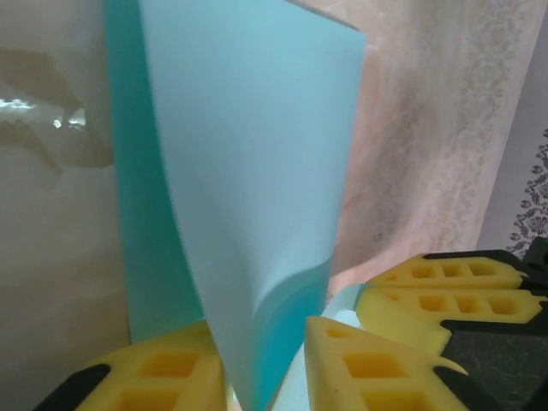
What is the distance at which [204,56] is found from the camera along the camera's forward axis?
0.071 meters

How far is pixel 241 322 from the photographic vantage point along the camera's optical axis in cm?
8.5

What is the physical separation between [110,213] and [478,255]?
0.133 m

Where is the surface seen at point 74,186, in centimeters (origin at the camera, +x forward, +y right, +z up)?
(6.4, -3.7, 0.4)

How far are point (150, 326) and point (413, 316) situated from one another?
0.080m

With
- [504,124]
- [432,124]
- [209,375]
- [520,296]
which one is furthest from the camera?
[504,124]

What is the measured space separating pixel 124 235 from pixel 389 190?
15.2 centimetres

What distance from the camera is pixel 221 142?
7.9cm

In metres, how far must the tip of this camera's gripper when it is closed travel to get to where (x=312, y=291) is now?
0.032

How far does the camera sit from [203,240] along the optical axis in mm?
80

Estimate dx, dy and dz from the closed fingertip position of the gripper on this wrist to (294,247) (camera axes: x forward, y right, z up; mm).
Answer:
(14, 7, 22)

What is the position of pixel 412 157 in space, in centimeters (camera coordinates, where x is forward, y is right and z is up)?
(20.4, 8.7, 3.1)

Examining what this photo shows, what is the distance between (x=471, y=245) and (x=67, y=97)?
1.825 ft

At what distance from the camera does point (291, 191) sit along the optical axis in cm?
10.2

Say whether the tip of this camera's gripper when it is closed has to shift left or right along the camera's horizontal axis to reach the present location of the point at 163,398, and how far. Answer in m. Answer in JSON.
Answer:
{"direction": "left", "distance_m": 0.019}

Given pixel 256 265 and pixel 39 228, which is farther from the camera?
pixel 256 265

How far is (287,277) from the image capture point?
10.5 centimetres

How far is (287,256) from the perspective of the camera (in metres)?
0.105

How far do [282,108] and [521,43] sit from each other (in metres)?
0.431

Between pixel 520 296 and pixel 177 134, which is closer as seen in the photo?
pixel 177 134

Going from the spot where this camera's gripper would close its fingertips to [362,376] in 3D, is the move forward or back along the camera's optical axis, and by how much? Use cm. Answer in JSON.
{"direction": "back", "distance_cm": 2.2}

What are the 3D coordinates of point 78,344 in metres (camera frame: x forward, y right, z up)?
(0.074, -0.042, -0.030)

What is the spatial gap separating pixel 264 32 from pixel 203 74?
2.1cm

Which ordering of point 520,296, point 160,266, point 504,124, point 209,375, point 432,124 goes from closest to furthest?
point 209,375 < point 160,266 < point 520,296 < point 432,124 < point 504,124

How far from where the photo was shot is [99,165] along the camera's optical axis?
0.220 feet

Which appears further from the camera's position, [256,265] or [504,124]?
[504,124]

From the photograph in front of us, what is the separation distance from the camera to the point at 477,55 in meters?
0.255
